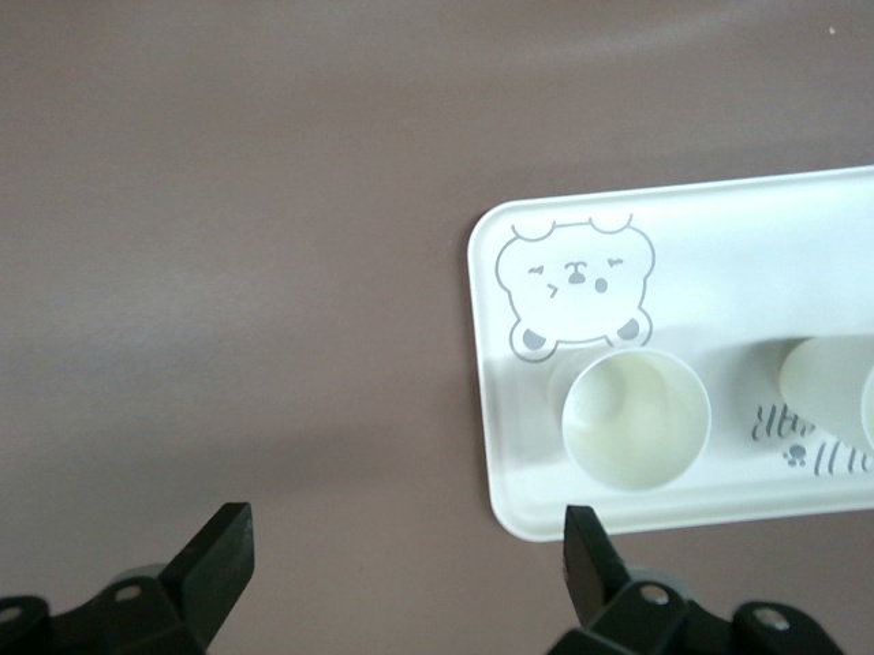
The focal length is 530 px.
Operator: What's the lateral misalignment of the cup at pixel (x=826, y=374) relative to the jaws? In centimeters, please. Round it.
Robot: 23 right
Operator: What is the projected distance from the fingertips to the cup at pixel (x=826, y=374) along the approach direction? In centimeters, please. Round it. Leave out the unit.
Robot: 14
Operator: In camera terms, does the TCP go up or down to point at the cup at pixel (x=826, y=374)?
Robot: up
